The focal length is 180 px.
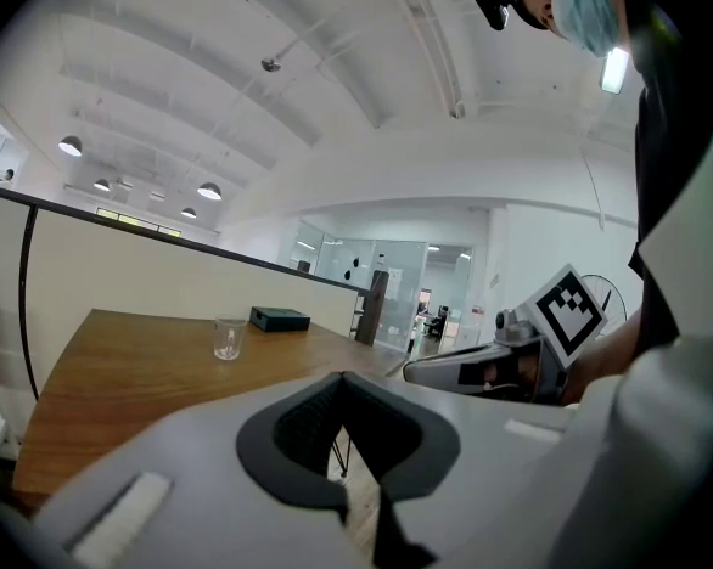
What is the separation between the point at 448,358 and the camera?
158 millimetres

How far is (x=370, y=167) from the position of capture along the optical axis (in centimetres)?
246.5

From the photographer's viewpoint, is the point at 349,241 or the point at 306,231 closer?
the point at 306,231

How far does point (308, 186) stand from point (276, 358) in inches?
134.23

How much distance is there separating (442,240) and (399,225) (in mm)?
1013

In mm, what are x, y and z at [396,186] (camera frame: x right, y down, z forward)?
(525, -1271, 2208)

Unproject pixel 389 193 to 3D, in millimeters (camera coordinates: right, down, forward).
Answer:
(446, -1183, 2247)

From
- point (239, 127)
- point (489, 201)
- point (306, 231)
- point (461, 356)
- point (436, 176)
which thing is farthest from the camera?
point (306, 231)

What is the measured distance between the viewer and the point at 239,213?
4447 mm

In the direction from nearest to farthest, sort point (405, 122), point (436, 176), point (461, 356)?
1. point (461, 356)
2. point (436, 176)
3. point (405, 122)

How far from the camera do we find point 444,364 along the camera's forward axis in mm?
150

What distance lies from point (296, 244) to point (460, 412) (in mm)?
4399

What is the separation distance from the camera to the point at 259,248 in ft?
12.533

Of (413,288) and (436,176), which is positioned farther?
(413,288)

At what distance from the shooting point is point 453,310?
3.798m

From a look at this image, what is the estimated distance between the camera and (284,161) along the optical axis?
3.762m

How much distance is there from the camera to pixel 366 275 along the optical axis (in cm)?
431.4

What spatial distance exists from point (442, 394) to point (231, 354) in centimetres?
47.6

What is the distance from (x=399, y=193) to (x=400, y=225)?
1988mm

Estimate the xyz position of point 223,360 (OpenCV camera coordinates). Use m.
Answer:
(-0.320, 0.186, 0.362)

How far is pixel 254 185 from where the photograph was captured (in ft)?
14.033

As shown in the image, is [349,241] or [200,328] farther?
[349,241]

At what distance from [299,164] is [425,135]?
259.0 centimetres
